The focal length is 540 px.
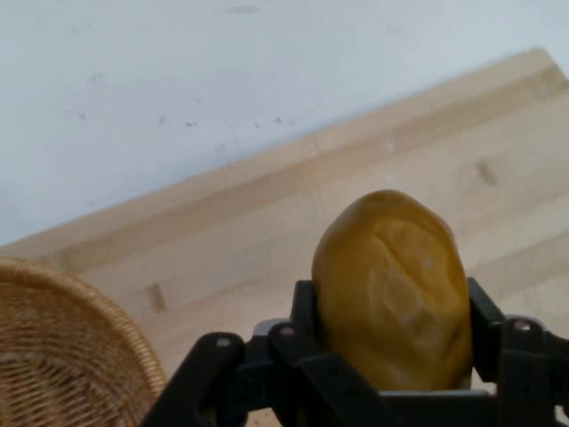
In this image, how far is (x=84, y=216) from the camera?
16.02 inches

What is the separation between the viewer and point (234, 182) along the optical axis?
1.344 ft

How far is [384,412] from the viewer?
0.310 ft

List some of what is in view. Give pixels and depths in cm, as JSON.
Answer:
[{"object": "potato", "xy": [391, 289], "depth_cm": 14.7}, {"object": "board", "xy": [268, 231], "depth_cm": 39.1}]

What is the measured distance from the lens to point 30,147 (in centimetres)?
44.8

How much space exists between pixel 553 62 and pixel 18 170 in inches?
17.32

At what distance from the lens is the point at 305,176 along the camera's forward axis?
0.408 m

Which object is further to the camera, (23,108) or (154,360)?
(23,108)

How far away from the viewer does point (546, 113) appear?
416mm

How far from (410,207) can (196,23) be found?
1.258 feet

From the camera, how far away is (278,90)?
453mm

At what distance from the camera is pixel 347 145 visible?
417 mm

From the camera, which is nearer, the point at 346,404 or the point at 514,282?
the point at 346,404

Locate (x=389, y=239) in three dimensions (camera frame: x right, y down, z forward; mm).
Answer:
(30, 8, 155)

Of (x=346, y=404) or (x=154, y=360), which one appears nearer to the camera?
(x=346, y=404)

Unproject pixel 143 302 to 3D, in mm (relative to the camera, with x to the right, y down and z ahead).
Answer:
(-98, 62, 376)

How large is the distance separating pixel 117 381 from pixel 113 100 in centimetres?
24.0

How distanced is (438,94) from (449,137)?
4.1 centimetres
